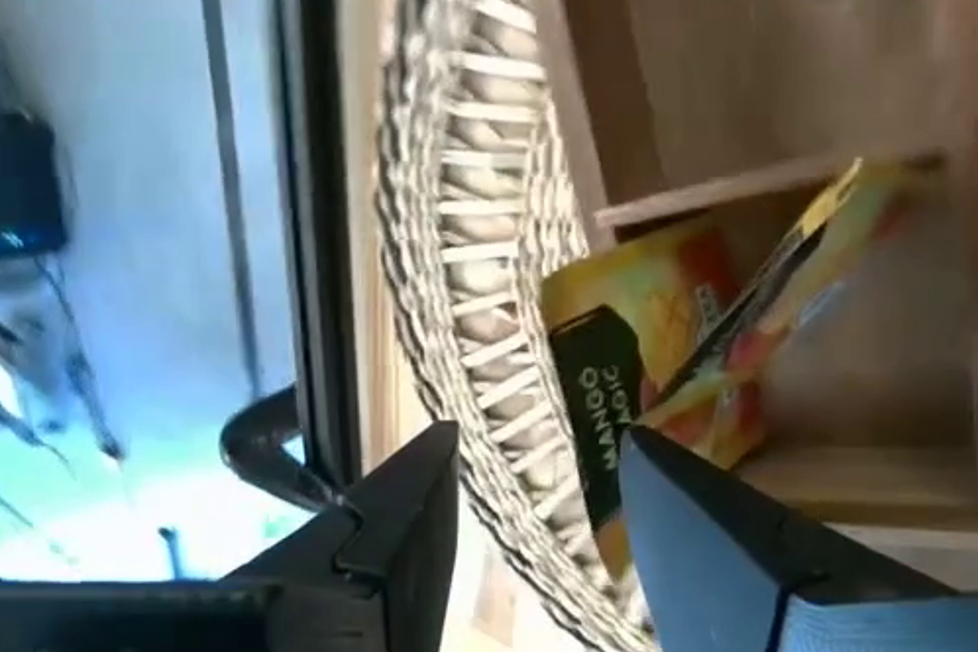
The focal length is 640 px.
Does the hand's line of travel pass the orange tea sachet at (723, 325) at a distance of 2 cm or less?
no
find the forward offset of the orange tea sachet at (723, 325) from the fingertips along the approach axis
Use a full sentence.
Moving straight along its axis, the tool tip reaches the level of the orange tea sachet at (723, 325) after 22 mm.
